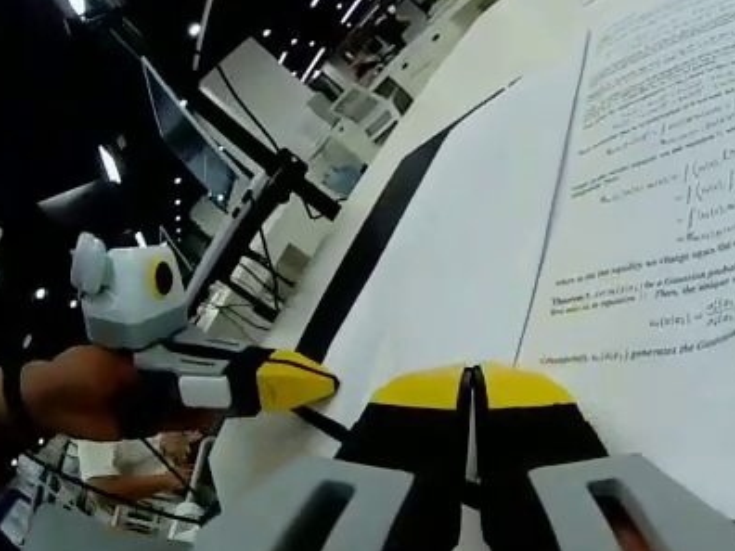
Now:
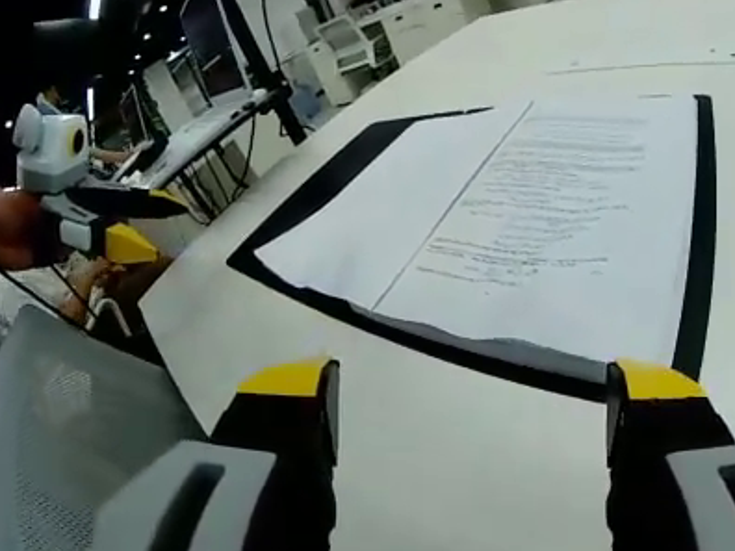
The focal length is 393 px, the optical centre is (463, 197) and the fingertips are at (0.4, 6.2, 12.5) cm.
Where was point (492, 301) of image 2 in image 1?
out of view
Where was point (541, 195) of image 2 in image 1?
[708, 114]
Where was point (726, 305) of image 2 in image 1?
out of view
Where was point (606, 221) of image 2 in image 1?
out of view
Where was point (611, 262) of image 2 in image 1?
out of view
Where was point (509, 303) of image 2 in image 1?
out of view
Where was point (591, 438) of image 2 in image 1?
out of view
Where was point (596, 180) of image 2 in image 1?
out of view
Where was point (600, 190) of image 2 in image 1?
out of view
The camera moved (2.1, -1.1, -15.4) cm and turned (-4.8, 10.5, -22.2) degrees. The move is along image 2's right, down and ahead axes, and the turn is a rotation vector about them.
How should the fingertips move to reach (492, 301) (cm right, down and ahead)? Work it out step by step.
Match in image 1: out of view, so can't triangulate
Depth ≈ 22.4 cm
Right of the camera ≈ 1.7 cm
Down from the camera ≈ 6.1 cm
Offset = (right, down, depth) - fingertips = (1.7, 6.1, 22.4) - (0.4, 6.2, 12.5) = (1.3, -0.1, 9.9) cm
If I closed now, would that point be between the fingertips? no
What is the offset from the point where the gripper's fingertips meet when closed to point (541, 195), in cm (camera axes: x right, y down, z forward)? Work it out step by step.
Match in image 1: (708, 114)
Lens distortion: too large to triangulate
Depth ≈ 29.2 cm
Right of the camera = (x - centre x) × depth / focal length = (541 - 463) × 29.2 / 393 = 5.8 cm
Down from the camera = (y - centre y) × depth / focal length = (195 - 197) × 29.2 / 393 = -0.1 cm
Offset = (right, down, depth) - fingertips = (5.8, -0.1, 29.2) - (0.4, 6.2, 12.5) = (5.4, -6.3, 16.7) cm
If I closed now, would that point be between the fingertips? no
